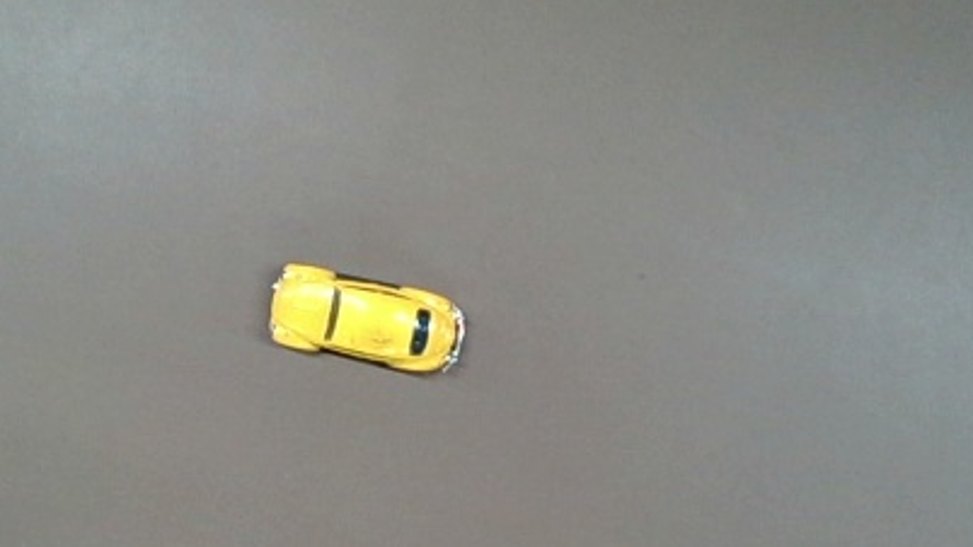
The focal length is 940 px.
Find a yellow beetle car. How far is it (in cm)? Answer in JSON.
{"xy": [395, 325], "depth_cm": 51.1}
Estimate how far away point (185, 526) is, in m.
0.571
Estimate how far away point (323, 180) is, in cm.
54.5
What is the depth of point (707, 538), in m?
0.549
